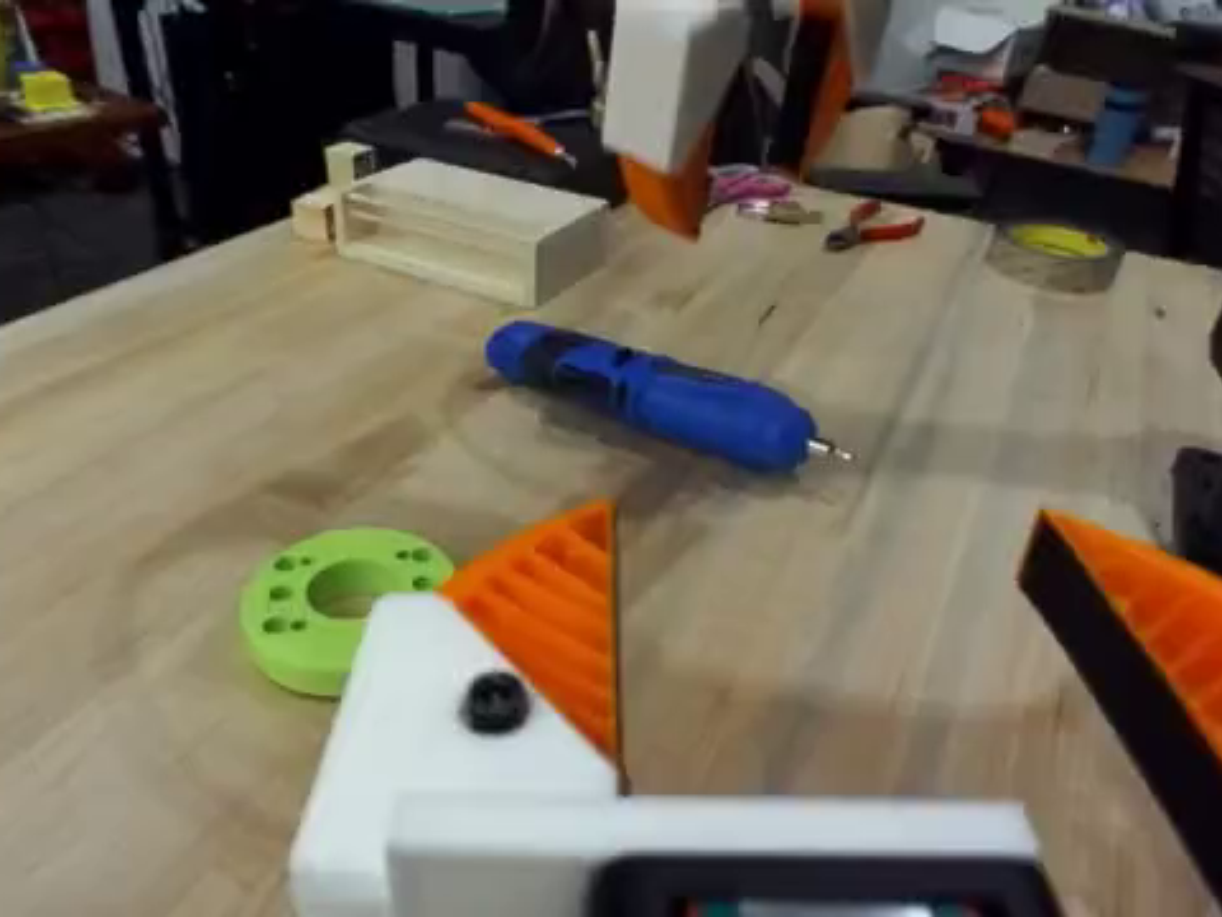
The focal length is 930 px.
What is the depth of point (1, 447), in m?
0.491
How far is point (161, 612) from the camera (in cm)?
39.5
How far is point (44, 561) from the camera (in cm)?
41.9
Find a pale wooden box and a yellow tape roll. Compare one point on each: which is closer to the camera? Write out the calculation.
Pale wooden box: pixel (464, 230), depth ~ 69.9 cm
Yellow tape roll: pixel (1057, 250), depth ~ 77.8 cm
Comparison: 69.9 < 77.8
Answer: pale wooden box
